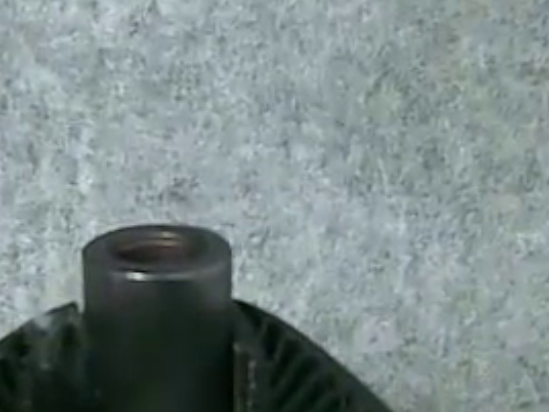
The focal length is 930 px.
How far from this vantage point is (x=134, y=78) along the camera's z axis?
0.658 ft

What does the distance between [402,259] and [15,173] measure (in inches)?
3.61

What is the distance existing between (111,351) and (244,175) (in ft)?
0.300

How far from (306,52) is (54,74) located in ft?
0.182

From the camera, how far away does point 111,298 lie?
12.2 cm

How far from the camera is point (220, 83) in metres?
0.205

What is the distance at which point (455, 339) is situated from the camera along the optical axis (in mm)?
228

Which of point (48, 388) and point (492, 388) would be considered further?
point (492, 388)

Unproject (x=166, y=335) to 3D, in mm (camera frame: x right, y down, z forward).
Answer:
(-14, 17, 122)

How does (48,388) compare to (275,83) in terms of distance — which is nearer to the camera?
(48,388)

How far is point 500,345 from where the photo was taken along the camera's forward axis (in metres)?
0.231

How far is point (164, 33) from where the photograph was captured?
0.200m

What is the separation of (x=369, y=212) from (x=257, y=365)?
99mm

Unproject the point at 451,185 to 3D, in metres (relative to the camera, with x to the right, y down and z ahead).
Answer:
(0.041, -0.005, 0.221)

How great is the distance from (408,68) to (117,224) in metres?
0.075

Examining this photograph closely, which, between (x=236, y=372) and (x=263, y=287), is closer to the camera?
(x=236, y=372)

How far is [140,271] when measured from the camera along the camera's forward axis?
121 mm

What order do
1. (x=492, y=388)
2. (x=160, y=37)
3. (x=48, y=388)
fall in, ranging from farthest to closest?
(x=492, y=388), (x=160, y=37), (x=48, y=388)

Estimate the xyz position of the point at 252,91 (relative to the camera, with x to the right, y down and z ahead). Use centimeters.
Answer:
(-0.5, -2.6, 20.7)

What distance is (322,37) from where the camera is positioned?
208mm

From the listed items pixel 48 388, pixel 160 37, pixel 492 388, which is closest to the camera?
pixel 48 388

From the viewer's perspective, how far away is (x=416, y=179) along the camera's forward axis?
219 millimetres
